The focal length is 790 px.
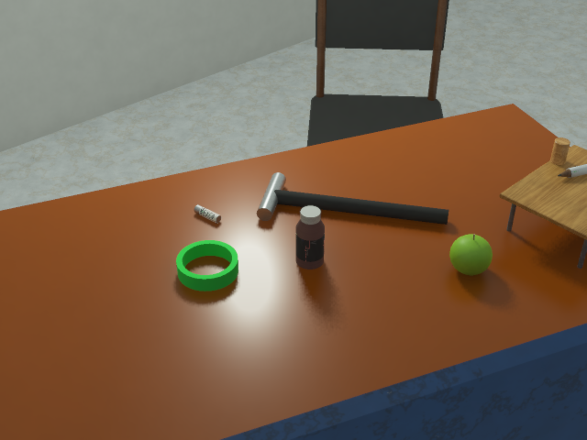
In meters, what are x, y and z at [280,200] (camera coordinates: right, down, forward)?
(-0.023, -0.033, 1.344)

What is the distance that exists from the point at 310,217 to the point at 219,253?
6.58 inches

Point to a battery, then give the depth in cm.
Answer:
(207,214), 131.7 cm

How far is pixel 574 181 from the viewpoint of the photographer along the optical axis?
1282 millimetres

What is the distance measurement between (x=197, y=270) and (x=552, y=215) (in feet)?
1.798

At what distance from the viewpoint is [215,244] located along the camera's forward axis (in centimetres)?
123.2

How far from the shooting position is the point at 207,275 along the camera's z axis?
1.171 metres

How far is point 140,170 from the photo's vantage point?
125.62 inches

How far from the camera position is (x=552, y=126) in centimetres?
347.2

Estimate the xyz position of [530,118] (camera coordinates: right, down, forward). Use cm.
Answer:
(48.0, -20.5, 160.4)

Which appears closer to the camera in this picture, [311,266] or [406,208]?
[311,266]

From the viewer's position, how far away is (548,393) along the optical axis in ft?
2.349

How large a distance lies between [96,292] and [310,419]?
0.633 metres

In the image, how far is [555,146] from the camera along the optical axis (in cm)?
130.7

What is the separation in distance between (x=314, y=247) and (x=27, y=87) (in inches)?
95.12

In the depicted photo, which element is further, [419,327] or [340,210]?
[340,210]

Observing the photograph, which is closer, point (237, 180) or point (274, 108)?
point (237, 180)

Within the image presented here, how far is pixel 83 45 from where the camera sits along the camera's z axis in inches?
131.54
